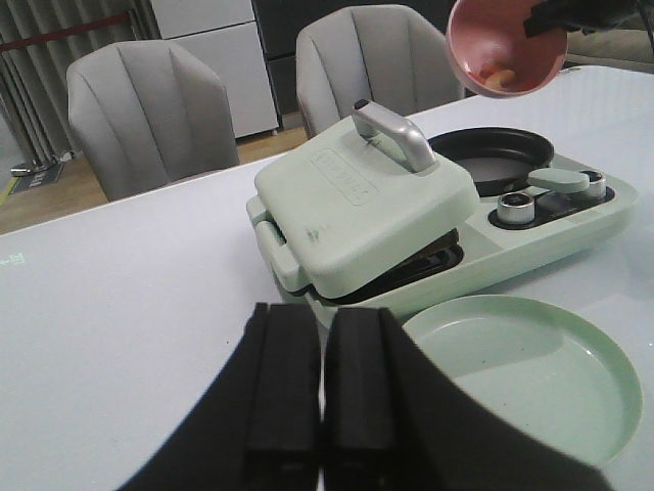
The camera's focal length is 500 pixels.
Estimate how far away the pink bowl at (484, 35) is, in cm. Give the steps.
True size: about 11.6 cm
Edges: (448, 48), (566, 48)
Size in pixels = 566 - 448 = 118 px
Distance from the camera = focal length * true size / size in pixels = 500 * 11.6 / 118 = 49.2 cm
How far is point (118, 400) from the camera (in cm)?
45.4
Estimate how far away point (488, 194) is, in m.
0.538
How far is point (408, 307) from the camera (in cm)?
44.2
